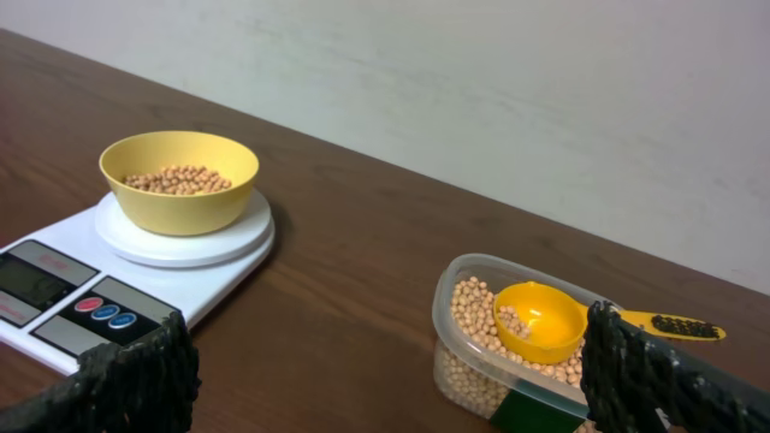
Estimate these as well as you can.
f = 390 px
The pale-yellow bowl at [181, 207]: still ahead of the fingertips after they advance 9 centimetres in the direction they face?
A: No
B: Yes
B: Yes
how far forward along the gripper's axis is the yellow scoop at [543, 324] relative to the finger tips
A: 17.6 centimetres
B: 9.6 centimetres
A: 17.6 centimetres
how far left or right do the fingers have to go to be in line with the pale-yellow bowl at [181, 207]
A: left 14.9 centimetres
B: right 14.9 centimetres
A: left 14.9 centimetres
Work out how far left or right the yellow scoop at [543, 324] is from the claw.
A: left 12.8 centimetres
B: right 12.8 centimetres
B: right 12.8 centimetres
